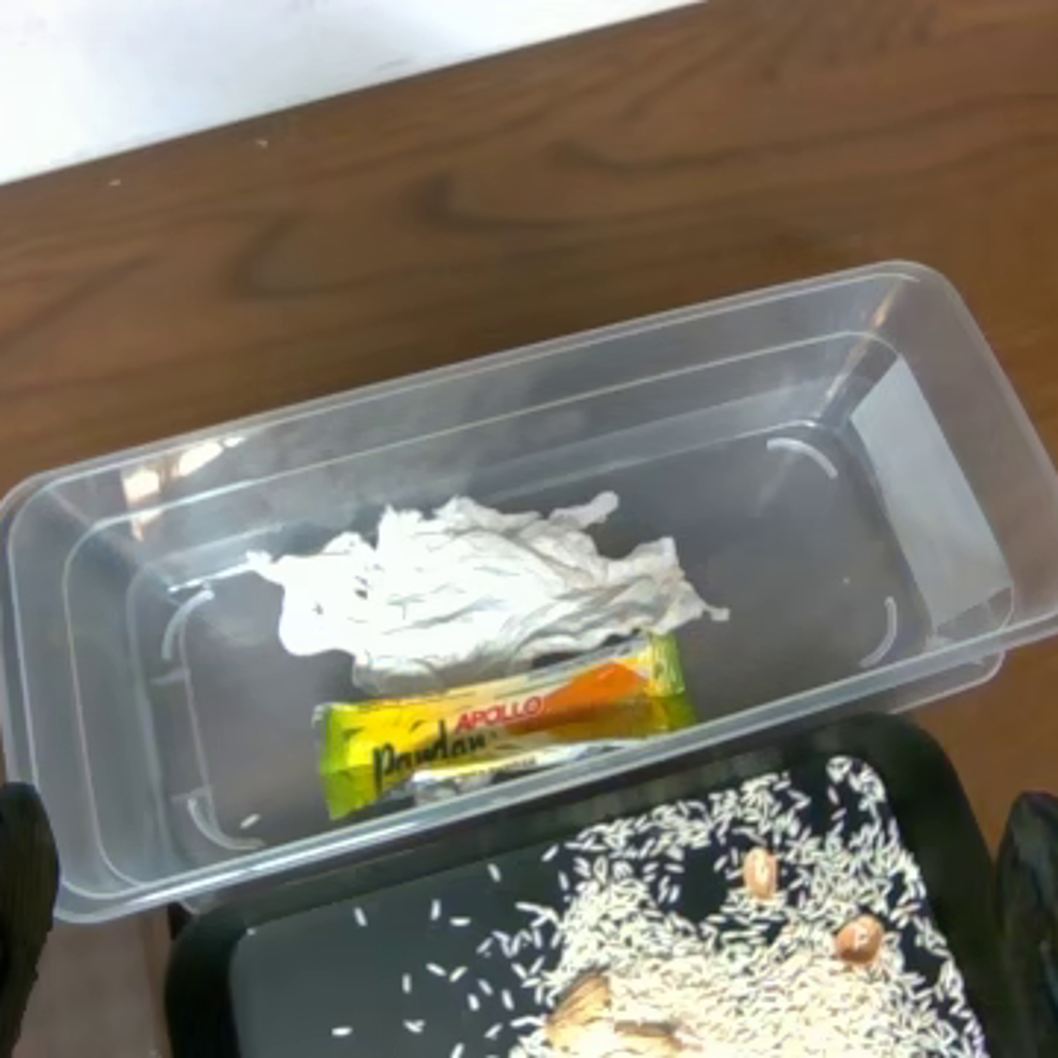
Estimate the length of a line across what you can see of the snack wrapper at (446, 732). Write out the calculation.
Actual size: about 13.5 cm
Opposite edges: (320, 764), (680, 674)
Size in pixels = sqrt((680 - 320)^2 + (764 - 674)^2) = 371 px
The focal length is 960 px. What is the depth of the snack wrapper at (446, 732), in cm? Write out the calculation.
Distance from the camera = focal length * actual size / size in pixels = 960 * 13.5 / 371 = 34.9 cm
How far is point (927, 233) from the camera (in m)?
0.461
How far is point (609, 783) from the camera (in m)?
0.360
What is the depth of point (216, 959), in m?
0.338
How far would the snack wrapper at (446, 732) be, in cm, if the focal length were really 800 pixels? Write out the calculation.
Distance from the camera = focal length * actual size / size in pixels = 800 * 13.5 / 371 = 29.1 cm
